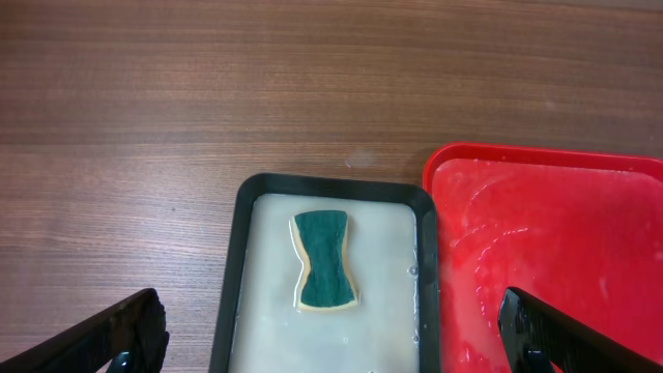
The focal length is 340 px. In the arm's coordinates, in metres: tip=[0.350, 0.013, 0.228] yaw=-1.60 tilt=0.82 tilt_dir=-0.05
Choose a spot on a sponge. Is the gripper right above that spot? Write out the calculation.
Sponge: pixel (325, 291)
Spot straight below the gripper: (324, 312)
Gap right in the image ≈ 0.001 m
Gap up in the image ≈ 0.017 m
Image right, in the arm's axes = (cos(yaw), sin(yaw)) = (cos(-1.60), sin(-1.60)) = (-0.029, -1.000)
Image up, in the arm's axes = (-sin(yaw), cos(yaw)) = (1.000, -0.029)
Move = gap right · image right + gap up · image up = 0.001 · (-0.029, -1.000) + 0.017 · (1.000, -0.029) = (0.017, -0.001) m
Target = tip + move = (0.350, 0.013) + (0.017, -0.001) = (0.367, 0.012) m
Length of the move = √(0.017² + (-0.001)²) = 0.017 m
Lined up (within 0.02 m)? 0.017 < 0.02, so yes
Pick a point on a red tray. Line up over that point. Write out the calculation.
Red tray: pixel (551, 212)
Spot straight below the gripper: (324, 312)
Gap right in the image ≈ 0.243 m
Gap up in the image ≈ 0.100 m
Image right, in the arm's axes = (cos(yaw), sin(yaw)) = (cos(-1.60), sin(-1.60)) = (-0.029, -1.000)
Image up, in the arm's axes = (-sin(yaw), cos(yaw)) = (1.000, -0.029)
Move = gap right · image right + gap up · image up = 0.243 · (-0.029, -1.000) + 0.100 · (1.000, -0.029) = (0.093, -0.246) m
Target = tip + move = (0.350, 0.013) + (0.093, -0.246) = (0.443, -0.233) m
Length of the move = √(0.093² + (-0.246)²) = 0.263 m
Lined up already (within 0.02 m)? 0.263 ≥ 0.02, so no
